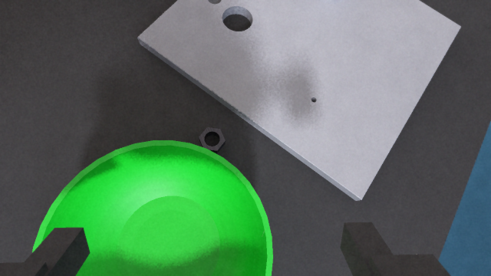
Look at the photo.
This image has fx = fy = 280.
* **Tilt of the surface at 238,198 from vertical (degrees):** 25°
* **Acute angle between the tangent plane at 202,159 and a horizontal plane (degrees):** 77°
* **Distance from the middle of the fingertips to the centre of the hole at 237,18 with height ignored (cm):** 16.3 cm
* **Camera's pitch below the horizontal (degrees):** 72°
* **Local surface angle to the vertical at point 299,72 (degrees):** 90°
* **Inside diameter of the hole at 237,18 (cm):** 2.5 cm
